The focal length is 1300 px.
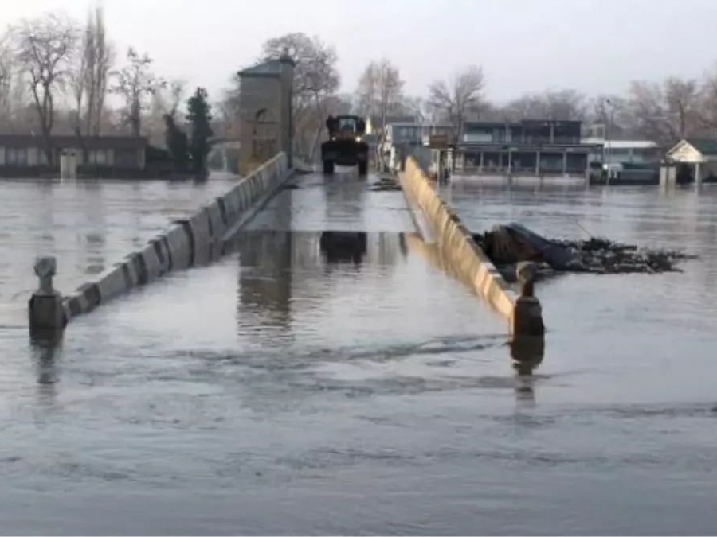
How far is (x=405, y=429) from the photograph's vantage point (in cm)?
943

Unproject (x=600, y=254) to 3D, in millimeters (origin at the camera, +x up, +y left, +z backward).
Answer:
(282, -4746, -25486)

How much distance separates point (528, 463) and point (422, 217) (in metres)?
25.4

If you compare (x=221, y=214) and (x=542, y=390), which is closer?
(x=542, y=390)

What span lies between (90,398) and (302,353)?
2928 millimetres

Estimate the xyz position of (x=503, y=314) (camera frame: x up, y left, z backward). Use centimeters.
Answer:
(-56, -176, -1570)

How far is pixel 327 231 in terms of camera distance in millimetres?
29466

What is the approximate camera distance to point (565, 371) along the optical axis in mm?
12093

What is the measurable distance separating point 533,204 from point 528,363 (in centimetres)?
3851

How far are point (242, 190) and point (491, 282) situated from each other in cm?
1890

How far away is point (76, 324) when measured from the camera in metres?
14.3

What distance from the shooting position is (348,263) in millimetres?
22750

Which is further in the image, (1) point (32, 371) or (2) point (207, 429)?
(1) point (32, 371)

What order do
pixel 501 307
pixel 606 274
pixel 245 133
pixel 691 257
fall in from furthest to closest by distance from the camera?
pixel 245 133 > pixel 691 257 > pixel 606 274 > pixel 501 307

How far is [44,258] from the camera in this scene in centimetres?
1353

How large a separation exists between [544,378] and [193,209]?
3260 centimetres

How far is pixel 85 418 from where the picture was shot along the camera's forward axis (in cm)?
963

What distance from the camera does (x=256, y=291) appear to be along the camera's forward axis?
18479 millimetres

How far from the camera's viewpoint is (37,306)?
13605 mm

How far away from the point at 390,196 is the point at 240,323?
27684 millimetres

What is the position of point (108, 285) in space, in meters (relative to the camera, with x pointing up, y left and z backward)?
(-0.22, 3.27, -17.00)

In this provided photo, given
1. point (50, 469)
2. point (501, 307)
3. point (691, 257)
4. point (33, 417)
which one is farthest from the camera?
point (691, 257)

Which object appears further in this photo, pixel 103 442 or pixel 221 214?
pixel 221 214
